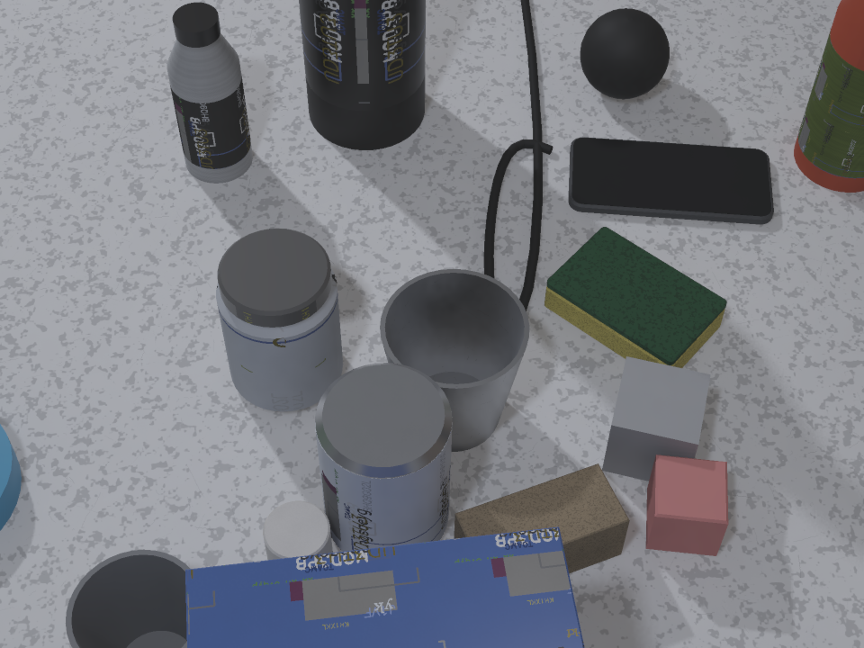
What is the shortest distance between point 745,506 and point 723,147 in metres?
0.296

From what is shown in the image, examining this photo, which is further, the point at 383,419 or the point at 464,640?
the point at 383,419

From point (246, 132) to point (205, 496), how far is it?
278 millimetres

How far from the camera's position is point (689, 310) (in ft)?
2.875

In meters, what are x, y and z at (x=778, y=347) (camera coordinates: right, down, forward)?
(0.229, 0.016, 0.893)

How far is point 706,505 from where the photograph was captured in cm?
77.4

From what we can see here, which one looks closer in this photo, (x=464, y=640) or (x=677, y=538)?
(x=464, y=640)

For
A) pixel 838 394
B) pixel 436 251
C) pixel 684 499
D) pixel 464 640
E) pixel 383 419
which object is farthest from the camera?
pixel 436 251

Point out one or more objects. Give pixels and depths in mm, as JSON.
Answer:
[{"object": "can", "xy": [384, 456], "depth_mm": 712}, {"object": "cube", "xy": [654, 417], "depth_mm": 798}]

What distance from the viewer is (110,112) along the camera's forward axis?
102.2 cm

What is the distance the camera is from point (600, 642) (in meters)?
0.767

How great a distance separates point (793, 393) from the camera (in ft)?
2.859

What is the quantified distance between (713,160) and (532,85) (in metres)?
0.151

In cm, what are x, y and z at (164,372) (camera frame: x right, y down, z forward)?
(-17.3, 3.1, 87.8)

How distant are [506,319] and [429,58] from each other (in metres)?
0.321

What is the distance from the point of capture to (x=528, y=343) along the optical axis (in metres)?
0.894

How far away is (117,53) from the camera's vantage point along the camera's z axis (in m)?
1.061

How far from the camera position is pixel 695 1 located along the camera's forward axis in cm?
110.5
